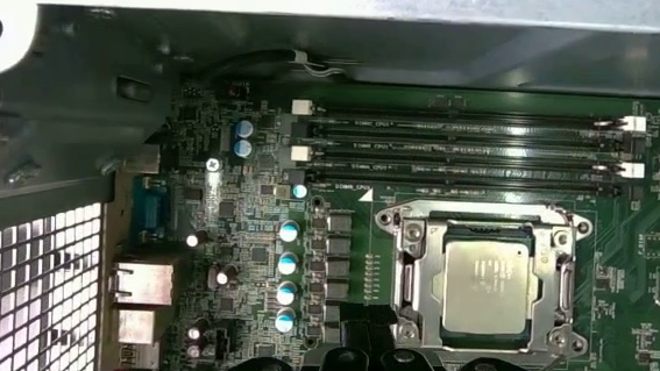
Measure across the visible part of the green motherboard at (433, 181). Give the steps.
Actual size ≈ 11.5 cm
Edge pixels: (430, 338), (436, 89)
Size in pixels = √((436 - 430)² + (338 - 89)²) = 249 px
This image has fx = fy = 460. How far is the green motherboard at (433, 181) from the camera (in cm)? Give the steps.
Depth = focal length · actual size / size in pixels = 460 · 11.5 / 249 = 21.2 cm
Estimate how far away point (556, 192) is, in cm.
21.6
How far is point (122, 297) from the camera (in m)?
0.186
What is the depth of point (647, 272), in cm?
21.7
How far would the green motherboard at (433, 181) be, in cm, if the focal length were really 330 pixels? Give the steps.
Depth = focal length · actual size / size in pixels = 330 · 11.5 / 249 = 15.2 cm
